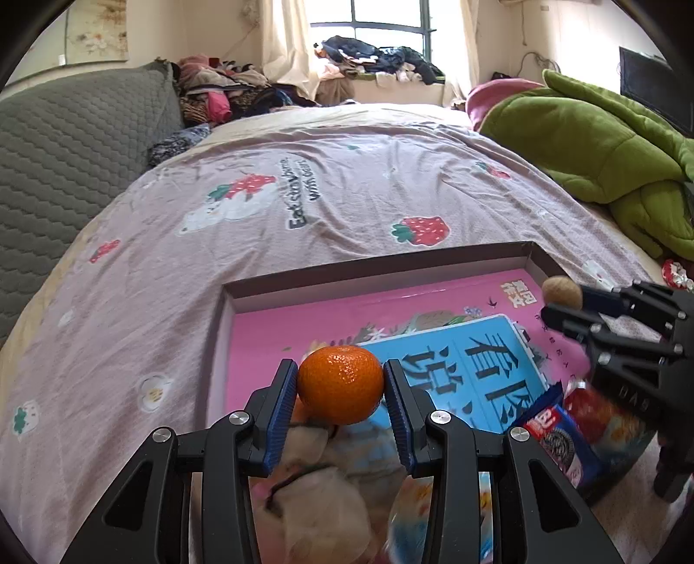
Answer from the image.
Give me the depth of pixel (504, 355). It's about 17.0 centimeters away.
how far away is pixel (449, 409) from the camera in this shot Around 14.8 centimeters.
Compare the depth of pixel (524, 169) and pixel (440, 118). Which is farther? The more distant is pixel (440, 118).
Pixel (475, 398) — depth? Roughly 15.1 centimeters from the viewpoint.
